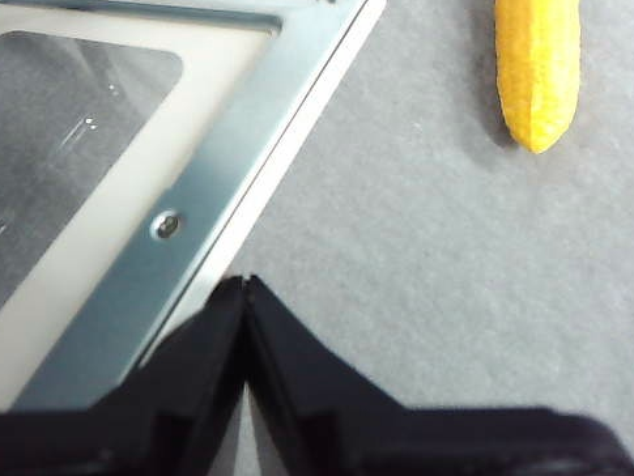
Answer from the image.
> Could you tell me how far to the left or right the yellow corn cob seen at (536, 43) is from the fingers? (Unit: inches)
That's 6in to the right.
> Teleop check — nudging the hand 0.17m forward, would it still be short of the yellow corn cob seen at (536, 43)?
yes
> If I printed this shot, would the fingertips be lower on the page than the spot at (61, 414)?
No.
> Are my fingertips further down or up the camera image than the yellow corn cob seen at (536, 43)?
In the camera image, the fingertips appear further down.
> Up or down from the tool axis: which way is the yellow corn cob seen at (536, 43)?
Shift up.
